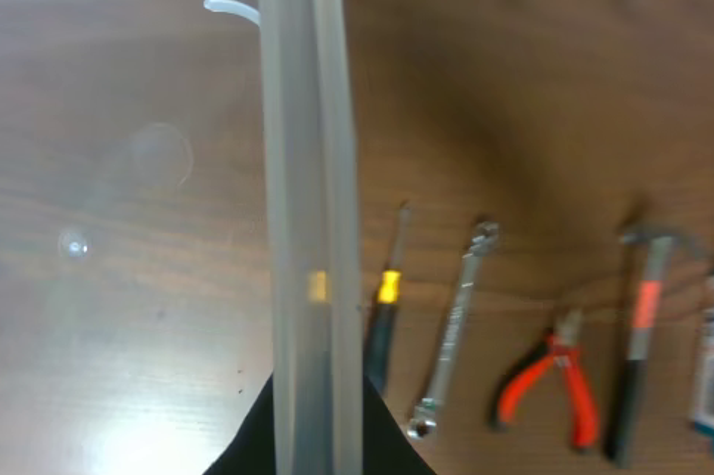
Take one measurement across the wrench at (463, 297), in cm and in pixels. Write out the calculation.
Real size ≈ 17.2 cm
Edges: (418, 438), (489, 221)
Size in pixels = √((489 − 418)² + (438 − 221)²) = 228 px
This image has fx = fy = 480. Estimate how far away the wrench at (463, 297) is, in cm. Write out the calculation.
Depth = focal length × real size ÷ size in pixels = 480 × 17.2 ÷ 228 = 36.2 cm
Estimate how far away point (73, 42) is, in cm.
34.6
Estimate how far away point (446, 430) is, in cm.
35.5
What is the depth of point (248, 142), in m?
0.355
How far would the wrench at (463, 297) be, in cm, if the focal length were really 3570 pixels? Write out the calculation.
Depth = focal length × real size ÷ size in pixels = 3570 × 17.2 ÷ 228 = 269.3 cm
